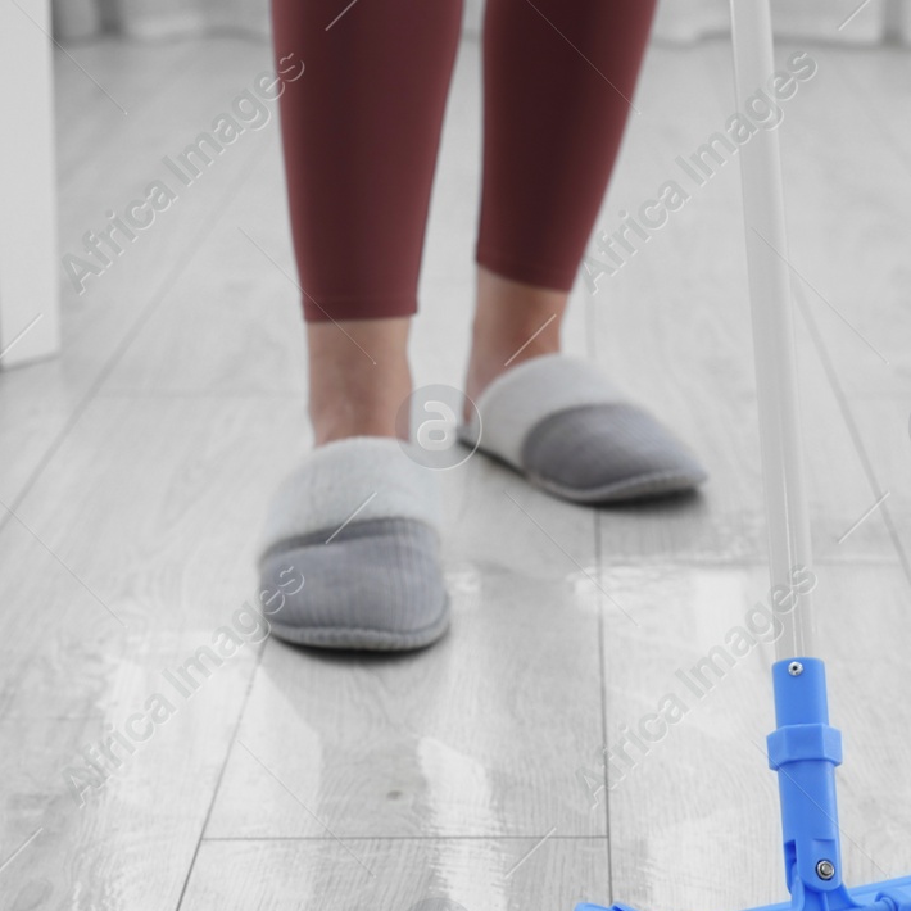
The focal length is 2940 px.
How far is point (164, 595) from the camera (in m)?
1.692
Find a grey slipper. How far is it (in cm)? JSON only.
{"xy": [581, 434], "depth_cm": 186.0}
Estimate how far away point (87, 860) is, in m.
1.388
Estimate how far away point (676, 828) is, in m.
1.435
